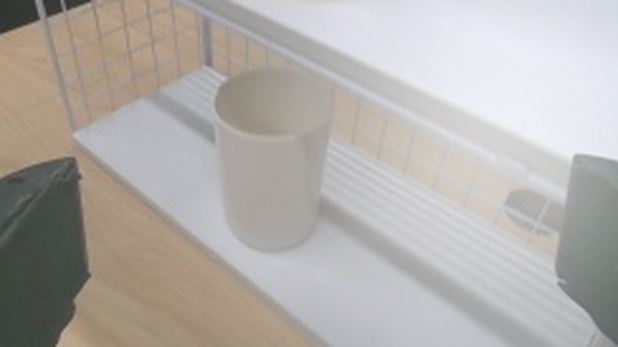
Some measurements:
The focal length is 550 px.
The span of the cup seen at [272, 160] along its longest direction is 11.6 cm.
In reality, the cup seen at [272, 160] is 6.1 cm wide.
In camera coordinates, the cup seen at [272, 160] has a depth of 30.7 cm.
